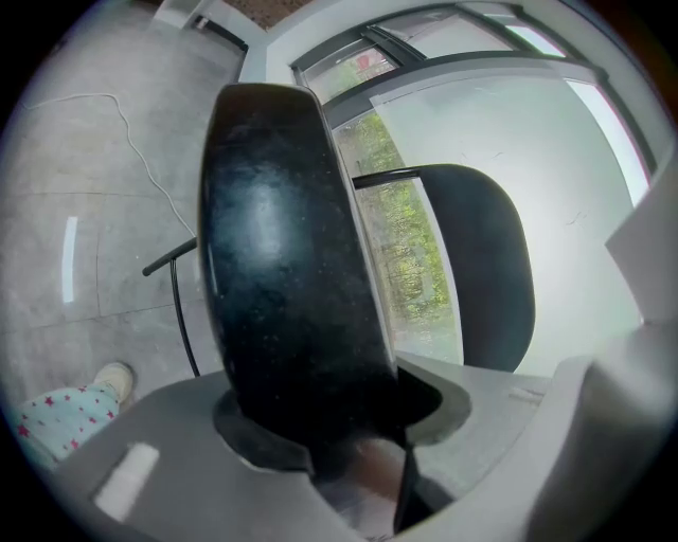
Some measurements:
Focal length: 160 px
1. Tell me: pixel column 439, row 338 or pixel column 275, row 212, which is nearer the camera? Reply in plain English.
Pixel column 275, row 212, I think.
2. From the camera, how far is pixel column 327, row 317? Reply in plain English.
Roughly 6.2 cm.
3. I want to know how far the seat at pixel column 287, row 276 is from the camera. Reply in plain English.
6.0 cm, roughly.
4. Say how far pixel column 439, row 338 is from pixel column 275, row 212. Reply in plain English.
About 74.4 cm apart.
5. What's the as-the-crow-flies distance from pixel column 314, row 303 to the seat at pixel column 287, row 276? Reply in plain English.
1.5 cm or so.
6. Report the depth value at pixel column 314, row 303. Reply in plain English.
The depth is 6.2 cm.
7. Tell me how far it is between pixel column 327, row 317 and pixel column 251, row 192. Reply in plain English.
They're about 6.2 cm apart.
